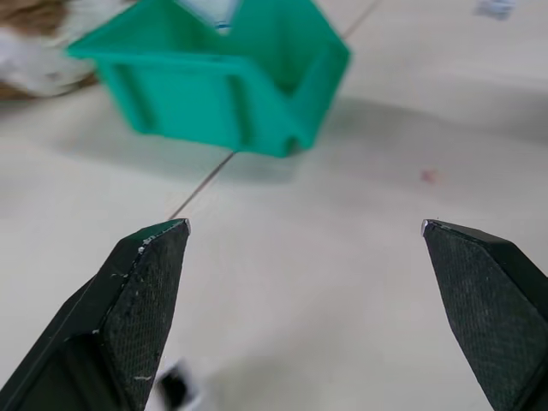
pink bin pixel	Not in frame
range the surface at (442, 231) to the surface at (427, 175)	15.5 cm
the bin at (231, 77) depth (from camera)	22.0 cm
